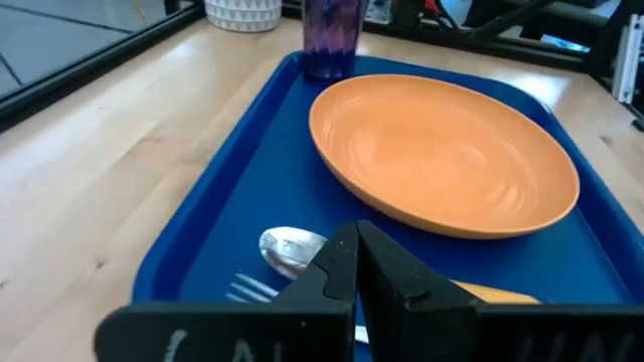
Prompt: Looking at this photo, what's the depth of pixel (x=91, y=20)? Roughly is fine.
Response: 278 cm

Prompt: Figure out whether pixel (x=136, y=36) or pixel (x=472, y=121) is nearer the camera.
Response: pixel (x=472, y=121)

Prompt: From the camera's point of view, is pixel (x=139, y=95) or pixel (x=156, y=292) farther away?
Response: pixel (x=139, y=95)

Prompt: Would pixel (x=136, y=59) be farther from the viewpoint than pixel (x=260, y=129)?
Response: yes

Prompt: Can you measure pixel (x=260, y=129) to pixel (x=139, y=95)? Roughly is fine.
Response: 16 cm

